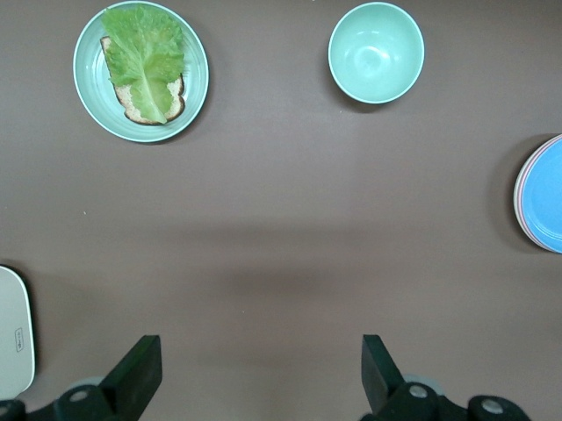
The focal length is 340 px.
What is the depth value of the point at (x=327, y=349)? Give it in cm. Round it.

Estimated at 60 cm.

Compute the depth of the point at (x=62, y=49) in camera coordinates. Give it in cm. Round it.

52 cm.

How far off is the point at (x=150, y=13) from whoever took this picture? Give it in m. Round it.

The point at (x=150, y=13) sits about 0.49 m away.

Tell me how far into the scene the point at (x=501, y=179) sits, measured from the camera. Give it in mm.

Somewhere near 553 mm.

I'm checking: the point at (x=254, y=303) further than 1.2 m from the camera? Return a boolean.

false

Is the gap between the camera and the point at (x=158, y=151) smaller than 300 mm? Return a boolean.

false

